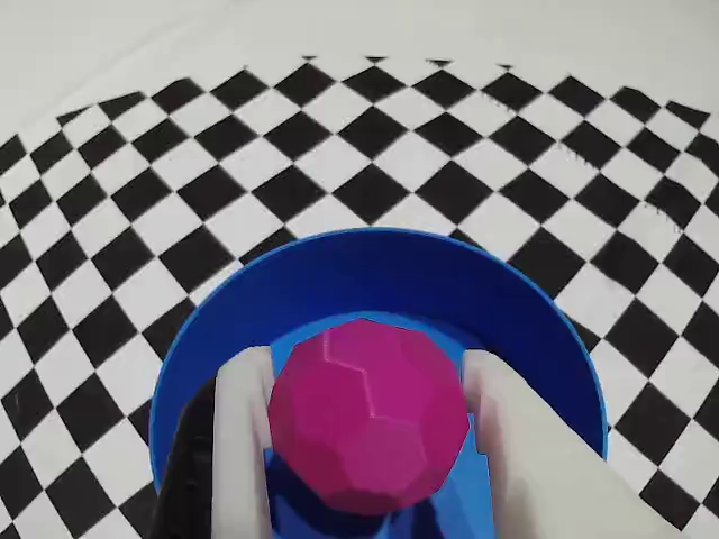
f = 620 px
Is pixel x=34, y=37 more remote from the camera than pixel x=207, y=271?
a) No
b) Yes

b)

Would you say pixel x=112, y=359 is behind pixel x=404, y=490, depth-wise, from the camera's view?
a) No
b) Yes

b)

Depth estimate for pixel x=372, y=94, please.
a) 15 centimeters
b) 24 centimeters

b)

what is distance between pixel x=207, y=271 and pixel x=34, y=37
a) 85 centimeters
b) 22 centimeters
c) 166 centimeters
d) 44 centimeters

b)

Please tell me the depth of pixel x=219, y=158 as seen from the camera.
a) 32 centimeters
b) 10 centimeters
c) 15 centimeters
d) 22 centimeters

d)

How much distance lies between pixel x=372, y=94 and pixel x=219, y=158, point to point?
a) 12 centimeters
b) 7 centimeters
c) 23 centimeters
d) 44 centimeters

b)

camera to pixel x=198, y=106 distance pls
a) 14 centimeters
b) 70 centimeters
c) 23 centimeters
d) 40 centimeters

c)

